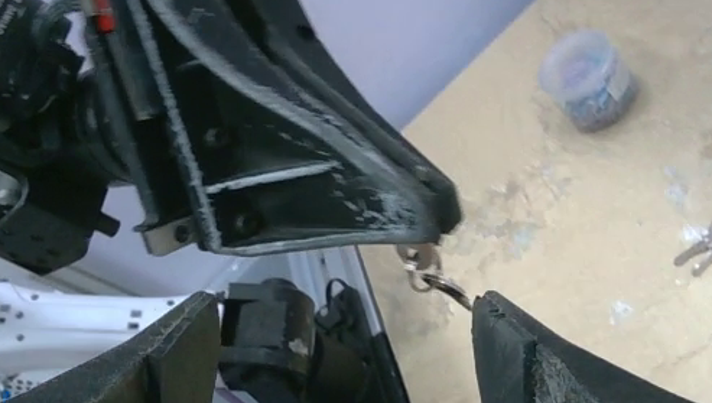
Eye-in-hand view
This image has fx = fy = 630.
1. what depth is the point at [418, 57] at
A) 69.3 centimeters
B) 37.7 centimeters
A)
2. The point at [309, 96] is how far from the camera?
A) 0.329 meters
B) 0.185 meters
B)
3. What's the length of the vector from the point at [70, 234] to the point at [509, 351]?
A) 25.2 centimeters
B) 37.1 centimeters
A)
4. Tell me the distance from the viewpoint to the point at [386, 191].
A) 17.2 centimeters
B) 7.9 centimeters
A)
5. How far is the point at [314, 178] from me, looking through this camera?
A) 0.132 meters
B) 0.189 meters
B)
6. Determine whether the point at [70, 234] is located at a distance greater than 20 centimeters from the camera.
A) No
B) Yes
B)
